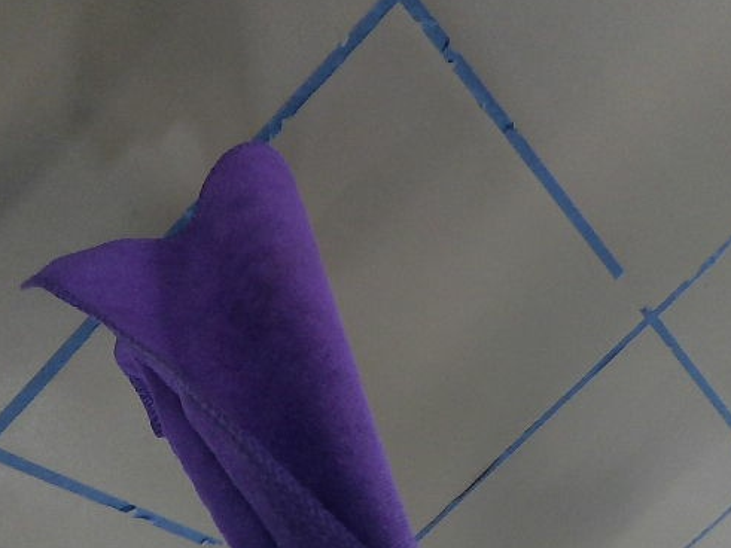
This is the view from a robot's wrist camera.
> how far away is pixel (246, 323) from the camera in this shot
No need to be exact. Reply in plain English.
Relative to the camera, pixel (246, 323) sits at a depth of 25 centimetres.
> What depth does the camera see pixel (477, 510) at? No need to be exact. Reply in plain English.
In camera coordinates, pixel (477, 510) has a depth of 69 centimetres.
> Please compute the straight-line distance between pixel (0, 14) and pixel (728, 445). No need to be exact. Reply in plain English.
The distance of pixel (0, 14) from pixel (728, 445) is about 84 centimetres.
> Does pixel (728, 445) sit beyond the 40 centimetres mark from the camera?
Yes
> What depth does the camera see pixel (0, 14) at? No need to be exact. Reply in plain English.
In this image, the depth of pixel (0, 14) is roughly 35 centimetres.
> Pixel (186, 250) is less than 15 centimetres from camera, true?
No
> distance camera pixel (423, 437)
No need to be exact. Reply in plain English.
Along the camera's viewing axis, pixel (423, 437) is 61 centimetres out.
> If I'm looking through this camera, how far away is pixel (344, 530)? No need to be exact. Reply in plain English.
The z-distance from the camera to pixel (344, 530) is 19 centimetres.
